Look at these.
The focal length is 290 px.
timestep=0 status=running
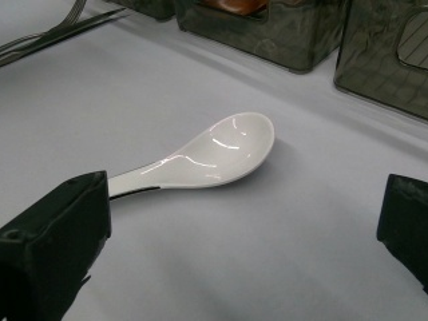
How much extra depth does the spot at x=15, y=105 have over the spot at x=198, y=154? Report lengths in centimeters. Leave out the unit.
7.7
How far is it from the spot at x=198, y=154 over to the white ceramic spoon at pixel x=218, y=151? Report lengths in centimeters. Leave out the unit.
1.1
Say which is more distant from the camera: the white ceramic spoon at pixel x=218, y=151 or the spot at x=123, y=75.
spot at x=123, y=75
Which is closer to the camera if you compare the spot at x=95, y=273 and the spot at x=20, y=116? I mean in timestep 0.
spot at x=95, y=273
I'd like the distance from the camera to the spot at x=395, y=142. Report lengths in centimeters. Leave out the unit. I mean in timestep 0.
16.4
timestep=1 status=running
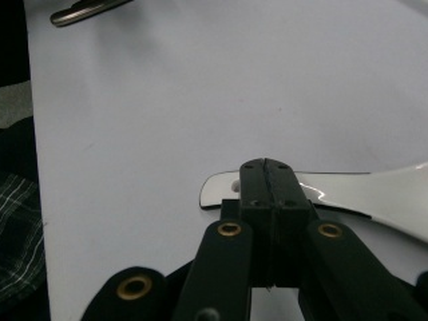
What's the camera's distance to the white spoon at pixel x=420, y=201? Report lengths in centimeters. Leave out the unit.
8.7
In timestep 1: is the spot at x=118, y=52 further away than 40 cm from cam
No
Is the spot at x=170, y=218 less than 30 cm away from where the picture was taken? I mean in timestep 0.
Yes
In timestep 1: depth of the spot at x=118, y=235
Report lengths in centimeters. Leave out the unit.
13.4
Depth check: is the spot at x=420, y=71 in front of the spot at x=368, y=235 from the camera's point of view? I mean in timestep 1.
No
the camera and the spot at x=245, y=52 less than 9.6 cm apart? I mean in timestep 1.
No
